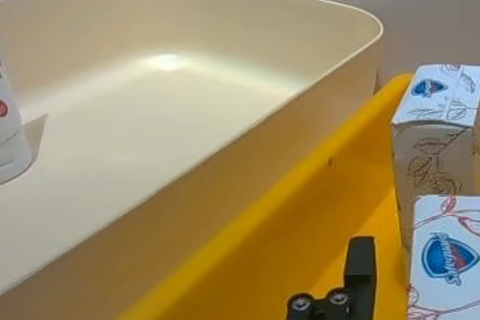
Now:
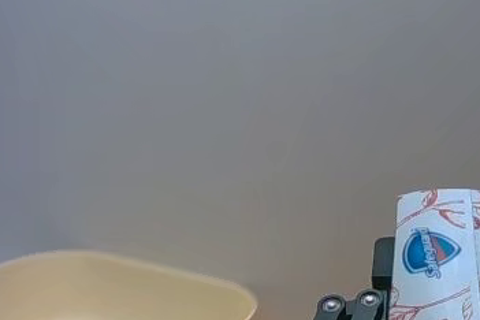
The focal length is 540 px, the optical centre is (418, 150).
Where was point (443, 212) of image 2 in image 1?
moved
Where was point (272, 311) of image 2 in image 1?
[396, 37]
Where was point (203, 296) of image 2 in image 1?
[315, 17]
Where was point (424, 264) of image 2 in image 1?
moved
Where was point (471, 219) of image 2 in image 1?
moved
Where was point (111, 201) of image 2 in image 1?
out of view
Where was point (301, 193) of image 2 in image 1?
out of view
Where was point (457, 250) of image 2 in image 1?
moved
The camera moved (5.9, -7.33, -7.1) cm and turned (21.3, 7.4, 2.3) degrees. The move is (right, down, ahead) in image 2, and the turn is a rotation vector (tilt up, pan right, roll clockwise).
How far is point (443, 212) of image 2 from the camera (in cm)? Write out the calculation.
Match in image 1: it moved, so can't triangulate
Depth by eye ~ 16.2 cm
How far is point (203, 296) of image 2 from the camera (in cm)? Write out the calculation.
Match in image 1: (315, 17)
Lens distortion: small
Corrected for the turn = (315, 17) rotated by (-21.3, -7.4, -2.3) degrees = (241, 226)
Shift in y = 226 - 296 = -70 px
Pixels from centre = 226 - 150 = 76 px
Depth = (focal length * move down - pixels from centre * move ahead) / shift = (540 * (-7.33) - 76 * (-7.1)) / (-70) = (-3958.2 - (-539.6)) / (-70) = -3418.6 / (-70) = 48.8 cm
